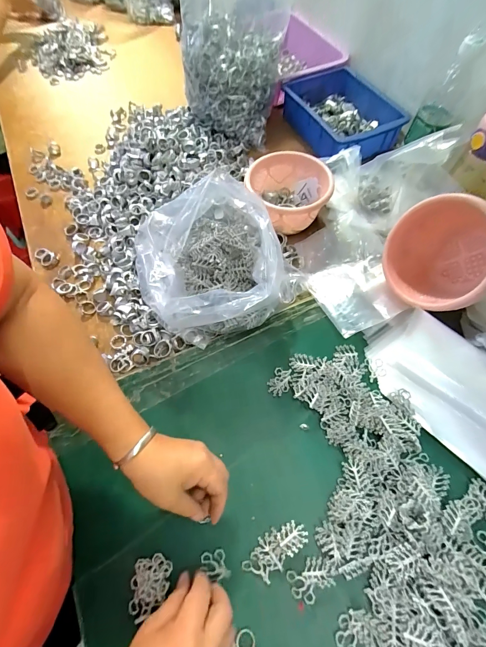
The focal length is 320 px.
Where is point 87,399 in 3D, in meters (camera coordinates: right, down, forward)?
(-0.144, 0.070, 0.298)

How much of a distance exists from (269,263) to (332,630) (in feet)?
1.322

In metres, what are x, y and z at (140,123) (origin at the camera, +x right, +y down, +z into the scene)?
(-0.241, -0.470, 0.757)

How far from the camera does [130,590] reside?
350 millimetres

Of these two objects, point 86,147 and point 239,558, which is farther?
point 86,147

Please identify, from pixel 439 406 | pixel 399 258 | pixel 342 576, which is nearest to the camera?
pixel 342 576

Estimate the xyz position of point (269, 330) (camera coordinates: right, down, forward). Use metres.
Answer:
(0.040, 0.011, 0.495)

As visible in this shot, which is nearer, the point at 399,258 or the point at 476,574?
the point at 476,574

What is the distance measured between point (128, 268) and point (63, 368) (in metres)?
0.297

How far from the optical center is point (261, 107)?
0.678 m

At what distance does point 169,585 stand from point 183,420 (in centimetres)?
17.3

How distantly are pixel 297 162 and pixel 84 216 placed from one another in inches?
16.23

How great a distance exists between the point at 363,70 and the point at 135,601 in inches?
39.70

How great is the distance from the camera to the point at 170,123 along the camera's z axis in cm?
72.1

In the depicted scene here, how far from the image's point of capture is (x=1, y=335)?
273mm

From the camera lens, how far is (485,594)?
1.145ft

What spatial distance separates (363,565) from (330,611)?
0.189ft

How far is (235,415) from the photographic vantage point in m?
0.435

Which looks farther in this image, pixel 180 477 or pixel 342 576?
pixel 342 576

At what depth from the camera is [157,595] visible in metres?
0.336

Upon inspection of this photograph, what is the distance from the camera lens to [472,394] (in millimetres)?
397

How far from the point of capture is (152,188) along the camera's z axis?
2.052 ft

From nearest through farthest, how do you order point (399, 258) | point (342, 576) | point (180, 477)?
point (180, 477) → point (342, 576) → point (399, 258)
